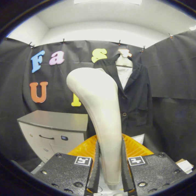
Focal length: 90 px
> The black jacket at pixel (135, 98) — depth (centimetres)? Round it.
47 cm
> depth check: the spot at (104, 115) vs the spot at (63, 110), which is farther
The spot at (63, 110)
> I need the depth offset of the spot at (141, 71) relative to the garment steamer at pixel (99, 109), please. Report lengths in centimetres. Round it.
37 cm
